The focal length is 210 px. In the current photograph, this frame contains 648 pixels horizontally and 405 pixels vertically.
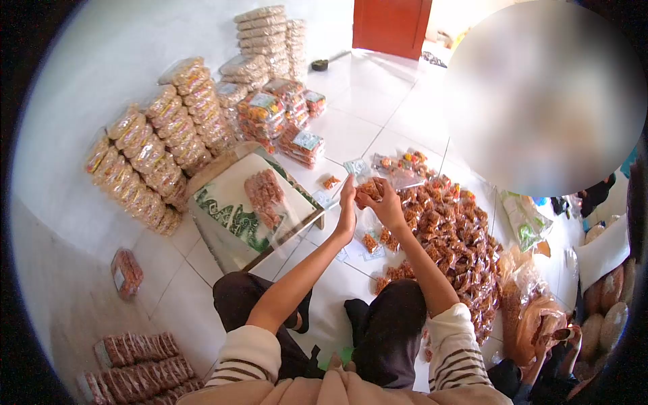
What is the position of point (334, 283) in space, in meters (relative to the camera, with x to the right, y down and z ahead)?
(0.026, 0.269, 0.733)

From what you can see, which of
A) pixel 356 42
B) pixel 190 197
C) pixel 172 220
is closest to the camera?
pixel 190 197

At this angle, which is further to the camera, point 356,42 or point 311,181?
point 356,42

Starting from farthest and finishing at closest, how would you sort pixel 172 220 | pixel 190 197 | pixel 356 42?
pixel 356 42 > pixel 172 220 > pixel 190 197

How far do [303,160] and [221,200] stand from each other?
1.387 feet

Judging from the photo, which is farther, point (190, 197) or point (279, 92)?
point (279, 92)

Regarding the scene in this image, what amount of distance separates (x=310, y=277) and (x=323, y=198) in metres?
0.553

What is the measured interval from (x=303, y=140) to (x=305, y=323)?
0.736 m

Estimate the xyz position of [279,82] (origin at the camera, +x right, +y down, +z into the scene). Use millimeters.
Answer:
(-248, -668, 916)

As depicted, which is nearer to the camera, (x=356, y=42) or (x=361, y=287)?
(x=361, y=287)

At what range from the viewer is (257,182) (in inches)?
26.91

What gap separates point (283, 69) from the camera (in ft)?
3.074

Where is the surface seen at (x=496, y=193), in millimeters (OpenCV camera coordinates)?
(1003, -100, 915)

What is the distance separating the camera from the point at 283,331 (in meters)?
0.417

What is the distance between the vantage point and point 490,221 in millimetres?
846

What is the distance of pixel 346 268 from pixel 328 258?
40.6cm

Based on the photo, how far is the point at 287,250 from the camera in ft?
2.045

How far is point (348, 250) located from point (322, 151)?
0.453 metres

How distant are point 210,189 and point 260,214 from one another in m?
0.260

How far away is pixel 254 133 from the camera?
92.4 cm

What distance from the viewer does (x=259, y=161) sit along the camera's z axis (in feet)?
2.406

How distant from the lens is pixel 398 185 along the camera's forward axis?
893mm

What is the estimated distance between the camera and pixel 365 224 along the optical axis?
842 millimetres
